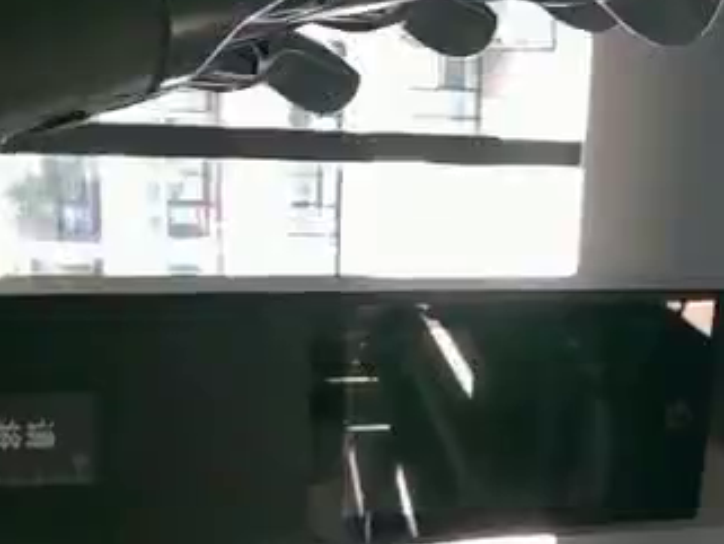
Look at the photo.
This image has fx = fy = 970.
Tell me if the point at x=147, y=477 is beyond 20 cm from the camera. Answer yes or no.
yes
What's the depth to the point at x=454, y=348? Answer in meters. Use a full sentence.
The camera is separated from the point at x=454, y=348 by 0.514 m.
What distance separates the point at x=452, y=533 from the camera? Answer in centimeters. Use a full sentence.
The point at x=452, y=533 is at a depth of 53.6 cm.
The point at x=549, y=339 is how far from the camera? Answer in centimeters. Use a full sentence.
The distance from the camera to the point at x=549, y=339 is 51.9 cm.
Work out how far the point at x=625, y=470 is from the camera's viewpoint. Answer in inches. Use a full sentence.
The point at x=625, y=470 sits 21.2 in from the camera.
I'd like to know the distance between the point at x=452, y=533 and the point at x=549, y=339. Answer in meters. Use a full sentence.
The estimated distance from the point at x=549, y=339 to the point at x=452, y=533 is 0.122 m.
